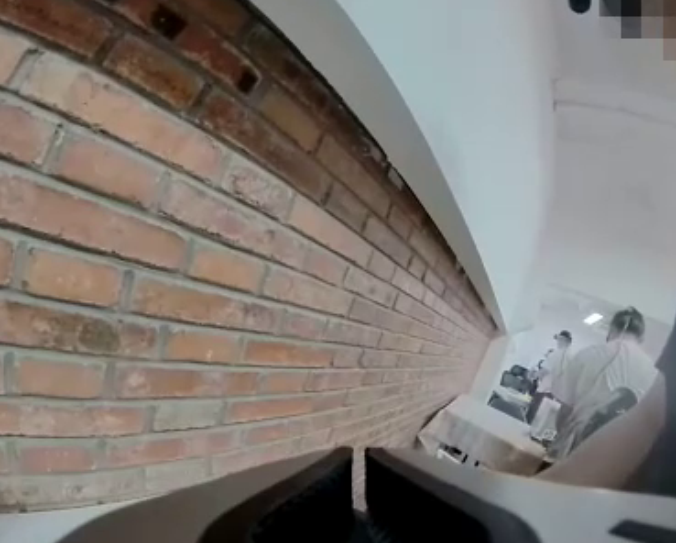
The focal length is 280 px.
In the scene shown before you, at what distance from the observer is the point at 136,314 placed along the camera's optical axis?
29.1 centimetres

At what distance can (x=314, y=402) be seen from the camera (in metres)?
0.594

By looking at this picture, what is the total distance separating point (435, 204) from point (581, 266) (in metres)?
2.798

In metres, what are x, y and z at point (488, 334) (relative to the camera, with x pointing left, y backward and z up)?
(-1.378, -2.287, -0.550)

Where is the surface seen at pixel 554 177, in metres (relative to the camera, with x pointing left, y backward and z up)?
(-2.113, -2.308, 1.010)

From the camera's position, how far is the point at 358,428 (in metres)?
0.805

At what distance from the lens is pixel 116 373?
27.7cm

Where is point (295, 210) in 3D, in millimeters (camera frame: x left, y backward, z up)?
(67, -439, 98)

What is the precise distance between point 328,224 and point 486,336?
2.302 m

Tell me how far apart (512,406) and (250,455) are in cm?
408.2

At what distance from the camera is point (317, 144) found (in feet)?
1.434

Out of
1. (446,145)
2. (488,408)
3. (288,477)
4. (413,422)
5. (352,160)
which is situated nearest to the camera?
(288,477)

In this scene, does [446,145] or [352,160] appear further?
[352,160]

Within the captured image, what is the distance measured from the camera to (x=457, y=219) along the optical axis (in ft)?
2.054

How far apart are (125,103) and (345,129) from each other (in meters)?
0.336

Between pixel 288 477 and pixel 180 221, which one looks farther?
pixel 180 221

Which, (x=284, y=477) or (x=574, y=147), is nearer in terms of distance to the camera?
(x=284, y=477)

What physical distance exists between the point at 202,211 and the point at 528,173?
4.443ft

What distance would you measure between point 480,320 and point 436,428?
0.843m

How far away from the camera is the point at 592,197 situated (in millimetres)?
2271

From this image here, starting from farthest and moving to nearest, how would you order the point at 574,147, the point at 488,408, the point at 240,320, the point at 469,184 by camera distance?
the point at 574,147, the point at 488,408, the point at 469,184, the point at 240,320

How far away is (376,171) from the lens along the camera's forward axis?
558 millimetres

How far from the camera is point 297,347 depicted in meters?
0.512
